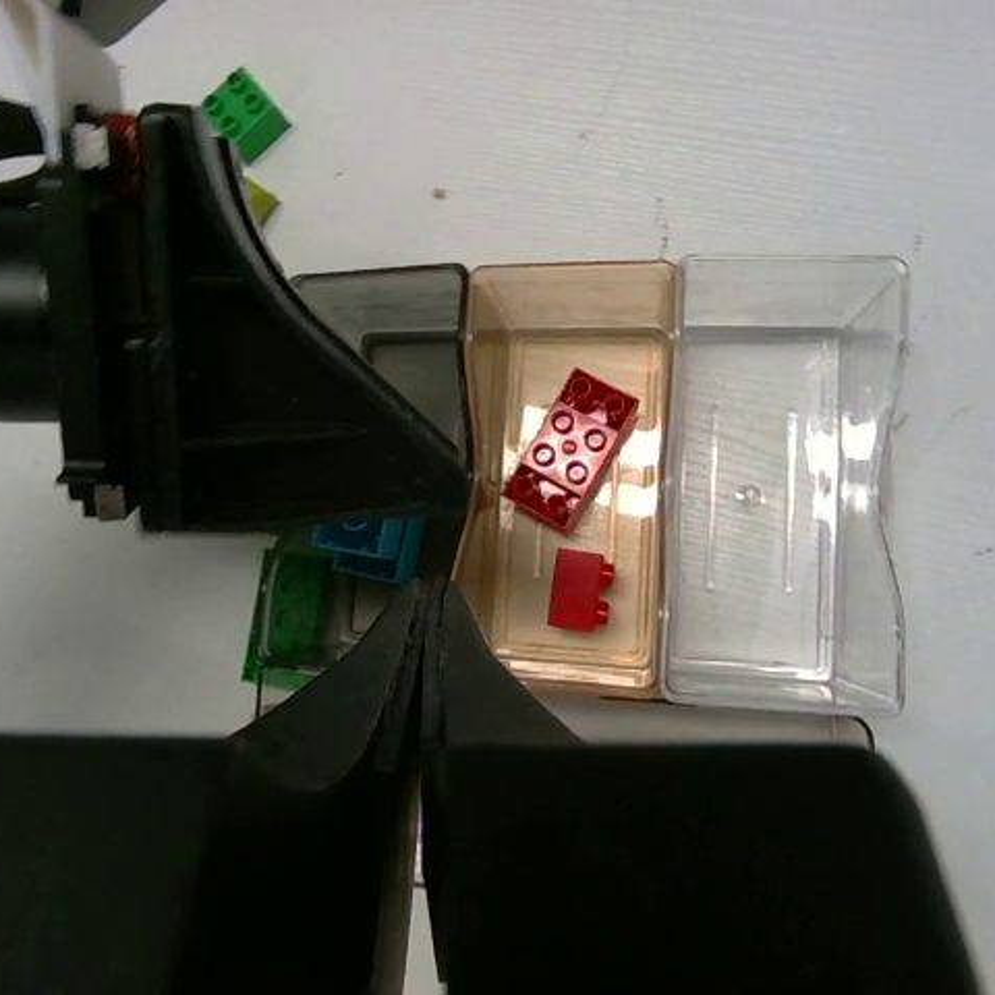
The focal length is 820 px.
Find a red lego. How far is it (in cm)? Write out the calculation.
Position in the image: (556, 477)
Edge pixels: (534, 517), (610, 386)
Apparent span = √((610 − 534)² + (517 − 386)²) = 151 px
Real span ≈ 6.4 cm
Depth = focal length × real span / apparent span = 820 × 6.4 / 151 = 34.8 cm
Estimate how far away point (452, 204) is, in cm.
39.3
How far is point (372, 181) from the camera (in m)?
0.40
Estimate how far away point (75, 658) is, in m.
0.41
